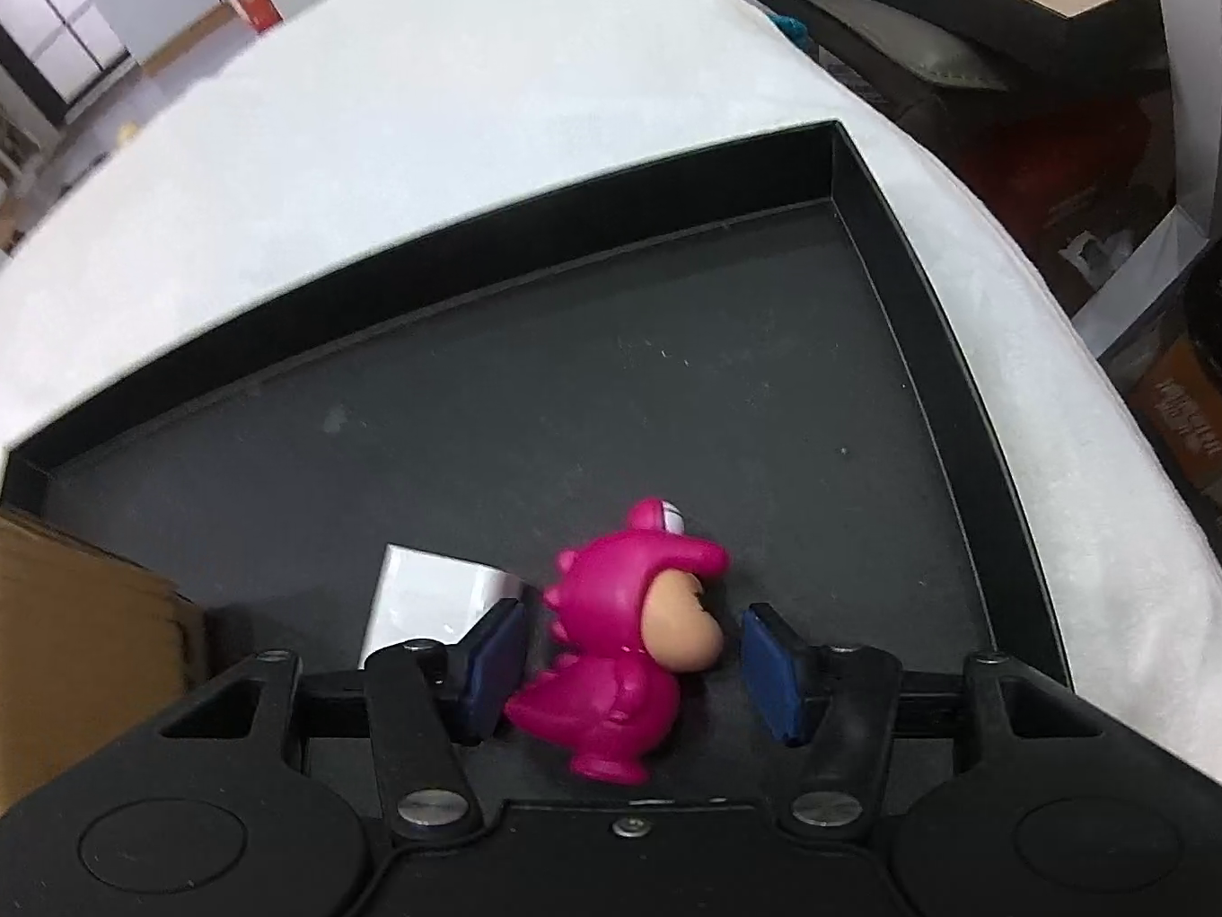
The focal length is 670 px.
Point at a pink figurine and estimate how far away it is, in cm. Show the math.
Location: (635, 625)
Opposite edges: (555, 615), (706, 668)
Size in the image = sqrt((706 - 555)^2 + (668 - 615)^2) = 160 px
Physical size: about 3.4 cm
Distance = focal length * physical size / size in the image = 670 * 3.4 / 160 = 14.2 cm
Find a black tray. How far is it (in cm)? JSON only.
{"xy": [719, 330], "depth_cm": 20.3}
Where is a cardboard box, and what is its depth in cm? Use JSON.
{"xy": [85, 670], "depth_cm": 13.6}
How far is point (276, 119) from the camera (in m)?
0.356
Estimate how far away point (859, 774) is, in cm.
6.3
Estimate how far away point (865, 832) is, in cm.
5.4
